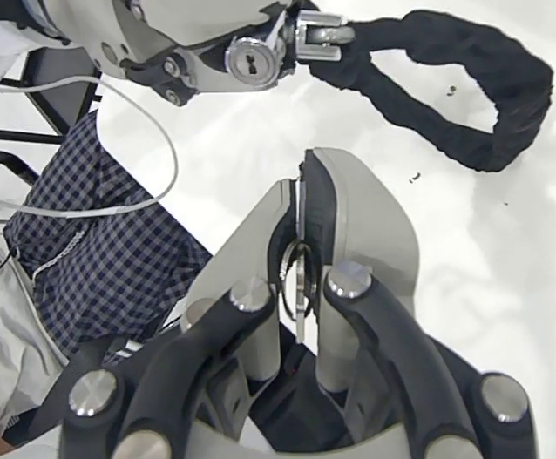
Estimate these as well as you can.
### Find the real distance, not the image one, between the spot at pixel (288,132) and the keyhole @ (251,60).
304 mm.

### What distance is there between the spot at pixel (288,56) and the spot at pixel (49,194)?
814 mm.

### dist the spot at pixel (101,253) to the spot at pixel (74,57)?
631 mm.

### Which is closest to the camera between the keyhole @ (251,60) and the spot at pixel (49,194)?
The keyhole @ (251,60).

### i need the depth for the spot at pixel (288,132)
440 mm.

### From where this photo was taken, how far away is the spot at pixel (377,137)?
382 mm.

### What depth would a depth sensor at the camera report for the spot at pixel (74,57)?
1062 mm.

